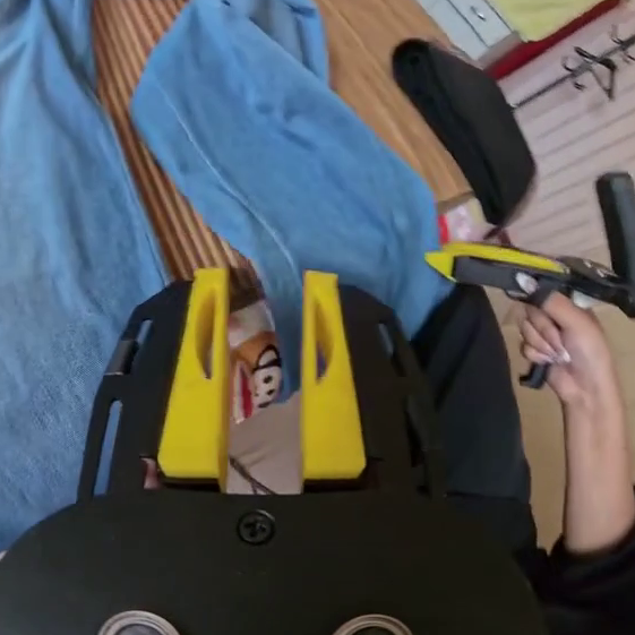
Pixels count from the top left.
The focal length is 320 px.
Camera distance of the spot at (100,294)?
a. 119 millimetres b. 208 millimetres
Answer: a. 119 millimetres
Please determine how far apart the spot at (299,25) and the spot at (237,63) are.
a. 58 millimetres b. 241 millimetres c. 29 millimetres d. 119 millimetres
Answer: d. 119 millimetres
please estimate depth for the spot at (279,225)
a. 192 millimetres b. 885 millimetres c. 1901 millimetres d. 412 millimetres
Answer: a. 192 millimetres
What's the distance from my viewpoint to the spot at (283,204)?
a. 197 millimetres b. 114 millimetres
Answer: a. 197 millimetres
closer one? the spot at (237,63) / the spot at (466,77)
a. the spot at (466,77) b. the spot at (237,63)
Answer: b. the spot at (237,63)
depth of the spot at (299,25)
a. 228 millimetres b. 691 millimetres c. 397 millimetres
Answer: a. 228 millimetres
